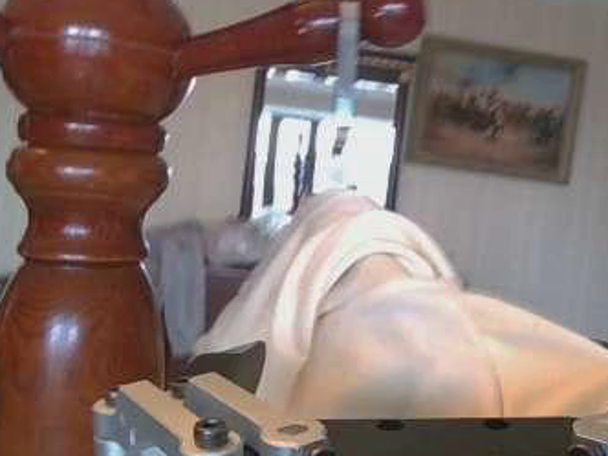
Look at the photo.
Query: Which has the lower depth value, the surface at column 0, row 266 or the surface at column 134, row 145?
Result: The surface at column 134, row 145
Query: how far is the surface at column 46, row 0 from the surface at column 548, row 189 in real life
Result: About 338 cm
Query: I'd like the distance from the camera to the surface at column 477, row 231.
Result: About 345 cm
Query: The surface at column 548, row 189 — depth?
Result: About 344 cm
